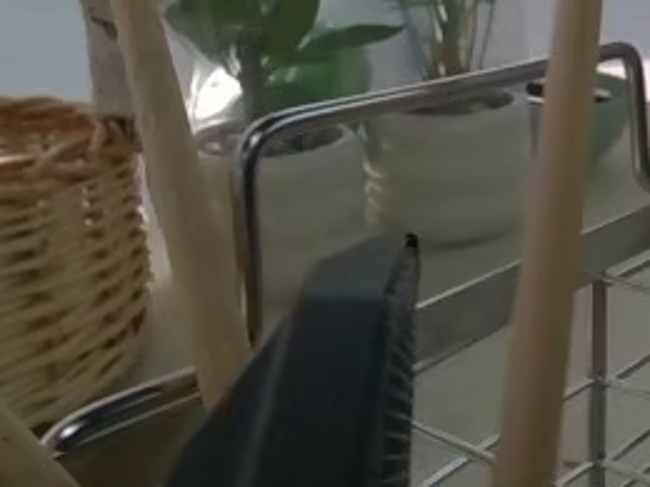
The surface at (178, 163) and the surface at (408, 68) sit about 42 cm from each other.
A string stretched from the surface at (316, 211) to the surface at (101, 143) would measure 12 cm.
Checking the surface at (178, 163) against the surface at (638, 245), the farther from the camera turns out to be the surface at (638, 245).
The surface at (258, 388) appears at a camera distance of 7 cm.
